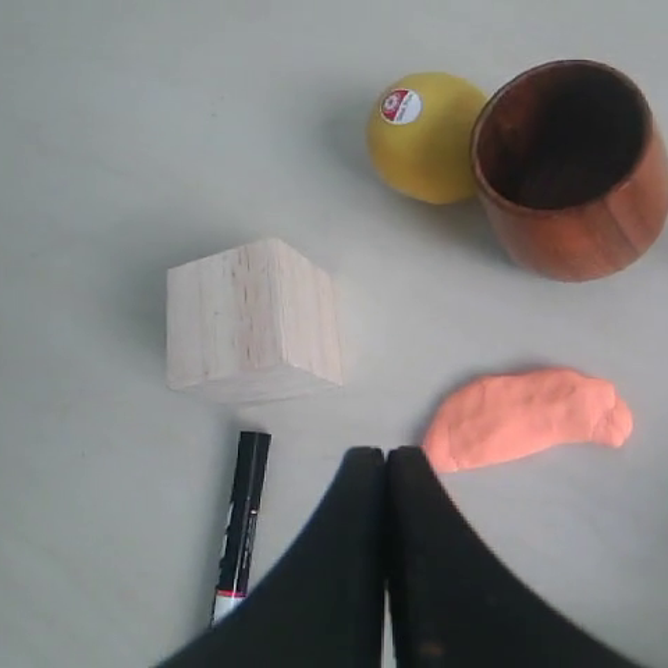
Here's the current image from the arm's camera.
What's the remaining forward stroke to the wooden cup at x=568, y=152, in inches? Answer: 7.9 in more.
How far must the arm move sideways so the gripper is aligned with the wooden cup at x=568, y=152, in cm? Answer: It comes to 8.3 cm to the right.
